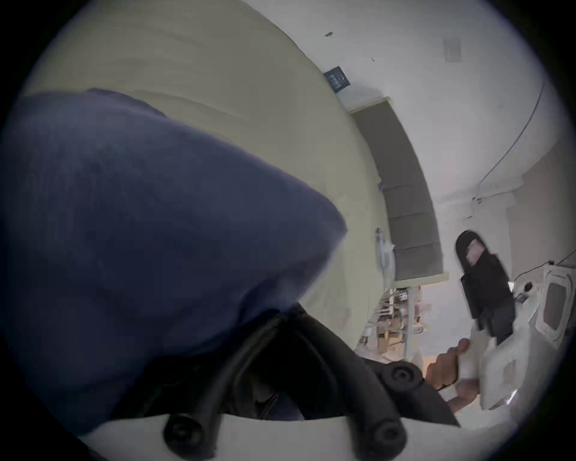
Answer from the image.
nearer to lens (the surface at (415, 108) / the surface at (373, 292)):
the surface at (373, 292)
distance from the surface at (343, 93) to the surface at (373, 292):
1193mm
the surface at (343, 93) distance from viewpoint:
859mm
camera depth of the surface at (370, 99):
879mm
Distance (the surface at (370, 99), the surface at (390, 118)):
247mm
the surface at (425, 158) depth from viewpoint:
720mm
the surface at (387, 176) z-depth:
810mm
